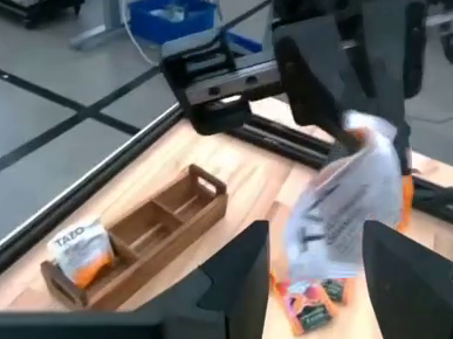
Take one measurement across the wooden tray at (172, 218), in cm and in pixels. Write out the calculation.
Physical size: about 25.0 cm
Opposite edges: (58, 299), (225, 189)
Size in pixels = sqrt((225 - 58)^2 + (299 - 189)^2) = 200 px
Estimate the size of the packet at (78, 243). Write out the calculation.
Physical size: about 6.5 cm
Opposite edges: (69, 227), (96, 272)
Size in pixels = sqrt((96 - 69)^2 + (272 - 227)^2) = 52 px
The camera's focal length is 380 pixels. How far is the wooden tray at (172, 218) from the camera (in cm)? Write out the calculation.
Depth = focal length * physical size / size in pixels = 380 * 25.0 / 200 = 47.5 cm
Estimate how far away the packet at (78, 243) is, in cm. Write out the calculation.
Depth = focal length * physical size / size in pixels = 380 * 6.5 / 52 = 47.5 cm
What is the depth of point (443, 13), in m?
0.19
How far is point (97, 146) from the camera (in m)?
1.90
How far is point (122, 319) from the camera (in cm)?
3.6
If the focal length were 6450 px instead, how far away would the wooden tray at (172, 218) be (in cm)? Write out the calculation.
Depth = focal length * physical size / size in pixels = 6450 * 25.0 / 200 = 806.2 cm
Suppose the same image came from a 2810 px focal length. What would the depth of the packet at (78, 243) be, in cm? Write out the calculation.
Depth = focal length * physical size / size in pixels = 2810 * 6.5 / 52 = 351.2 cm
